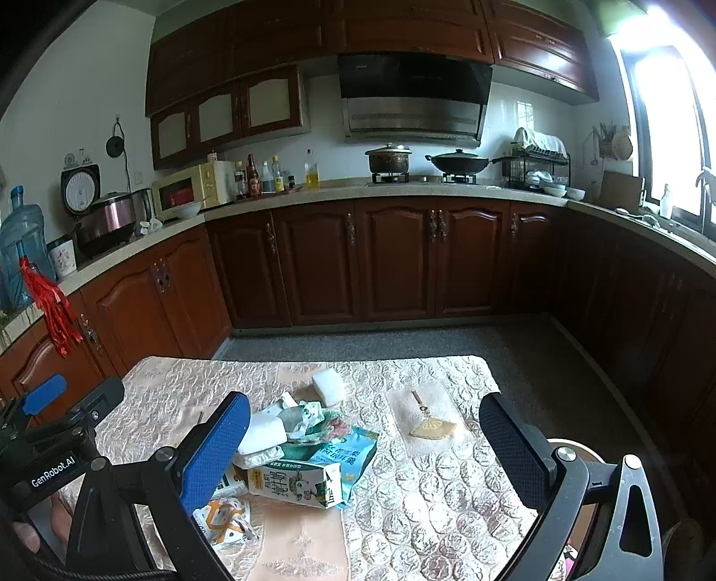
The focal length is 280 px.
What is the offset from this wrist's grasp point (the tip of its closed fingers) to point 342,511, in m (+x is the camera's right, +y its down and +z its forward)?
(-0.022, 0.195, 0.141)

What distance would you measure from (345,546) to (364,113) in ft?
6.284

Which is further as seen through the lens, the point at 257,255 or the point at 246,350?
the point at 246,350

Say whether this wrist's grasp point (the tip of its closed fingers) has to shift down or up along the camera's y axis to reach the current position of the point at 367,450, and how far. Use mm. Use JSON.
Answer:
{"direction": "down", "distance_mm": 130}

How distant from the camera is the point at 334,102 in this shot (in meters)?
1.383

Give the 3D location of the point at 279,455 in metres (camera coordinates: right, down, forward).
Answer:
(-0.093, 0.160, 0.282)

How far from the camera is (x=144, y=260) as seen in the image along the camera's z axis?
32.04 inches

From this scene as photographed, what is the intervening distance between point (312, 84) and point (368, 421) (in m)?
1.942

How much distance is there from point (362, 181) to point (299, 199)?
20.76 inches

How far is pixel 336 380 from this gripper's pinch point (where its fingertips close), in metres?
0.321

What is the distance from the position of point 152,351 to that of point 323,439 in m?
0.949

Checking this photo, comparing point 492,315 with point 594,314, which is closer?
point 594,314

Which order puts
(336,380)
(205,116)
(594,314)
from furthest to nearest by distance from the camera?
(205,116) > (594,314) > (336,380)

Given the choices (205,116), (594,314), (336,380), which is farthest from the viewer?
(205,116)

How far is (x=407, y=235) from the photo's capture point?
4.239 feet

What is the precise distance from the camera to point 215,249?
1313mm

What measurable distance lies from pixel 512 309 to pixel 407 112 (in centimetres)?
139.0

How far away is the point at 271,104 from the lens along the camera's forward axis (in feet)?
3.849

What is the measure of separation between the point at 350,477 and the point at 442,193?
1250 millimetres

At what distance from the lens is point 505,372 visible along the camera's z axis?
46.90 inches

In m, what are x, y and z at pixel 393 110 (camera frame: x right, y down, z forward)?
(0.208, -1.301, 1.365)

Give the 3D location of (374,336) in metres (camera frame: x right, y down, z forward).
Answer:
(0.083, 0.107, 1.537)

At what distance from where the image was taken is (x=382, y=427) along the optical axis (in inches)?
15.20

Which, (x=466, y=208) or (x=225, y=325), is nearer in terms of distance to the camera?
(x=466, y=208)

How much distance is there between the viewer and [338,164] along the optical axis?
1583 millimetres

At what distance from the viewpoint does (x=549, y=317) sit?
148.1 cm

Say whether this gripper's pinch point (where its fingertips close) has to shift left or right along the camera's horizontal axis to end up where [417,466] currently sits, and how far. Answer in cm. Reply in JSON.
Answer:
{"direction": "right", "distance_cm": 7.5}
